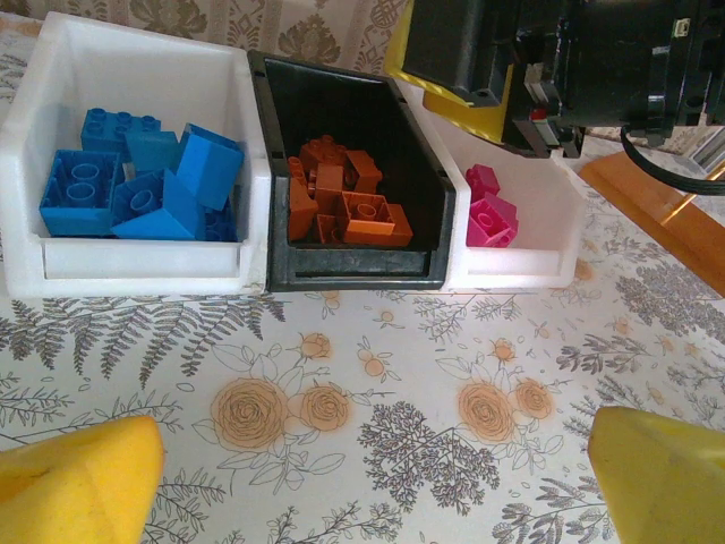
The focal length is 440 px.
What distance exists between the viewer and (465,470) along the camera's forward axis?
0.251m

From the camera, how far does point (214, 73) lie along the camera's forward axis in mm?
313

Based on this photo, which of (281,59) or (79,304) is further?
(281,59)

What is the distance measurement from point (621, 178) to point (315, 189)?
0.424 m

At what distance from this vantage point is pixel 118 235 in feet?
0.744

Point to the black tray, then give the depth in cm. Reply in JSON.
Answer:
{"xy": [351, 272], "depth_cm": 27.4}

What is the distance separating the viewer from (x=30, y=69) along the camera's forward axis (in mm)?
233

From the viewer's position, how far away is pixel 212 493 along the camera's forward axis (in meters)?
0.204

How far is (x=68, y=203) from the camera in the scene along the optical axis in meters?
0.230

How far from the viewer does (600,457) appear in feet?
0.296

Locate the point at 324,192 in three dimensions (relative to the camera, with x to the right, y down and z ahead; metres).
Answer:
(-0.030, -0.058, 0.318)

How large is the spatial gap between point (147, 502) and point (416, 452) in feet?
0.601

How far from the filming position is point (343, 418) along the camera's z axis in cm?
24.8

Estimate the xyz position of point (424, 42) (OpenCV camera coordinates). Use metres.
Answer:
(0.027, -0.107, 0.205)

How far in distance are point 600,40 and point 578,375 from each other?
0.764ft

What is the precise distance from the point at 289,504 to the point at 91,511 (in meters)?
0.156

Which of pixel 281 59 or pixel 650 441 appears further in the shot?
pixel 281 59
